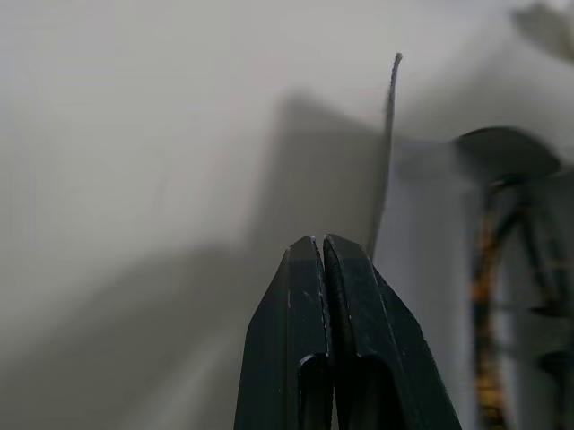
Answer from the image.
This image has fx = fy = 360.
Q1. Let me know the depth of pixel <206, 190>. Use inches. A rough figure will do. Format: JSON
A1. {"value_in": 5}

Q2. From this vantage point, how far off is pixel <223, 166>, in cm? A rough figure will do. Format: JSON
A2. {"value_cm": 13}

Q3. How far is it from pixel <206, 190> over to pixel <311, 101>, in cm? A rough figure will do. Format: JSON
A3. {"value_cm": 7}

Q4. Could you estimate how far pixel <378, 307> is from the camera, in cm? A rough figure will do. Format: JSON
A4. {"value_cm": 7}

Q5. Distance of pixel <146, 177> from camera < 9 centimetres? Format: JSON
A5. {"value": false}

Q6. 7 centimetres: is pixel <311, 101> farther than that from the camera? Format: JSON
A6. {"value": true}

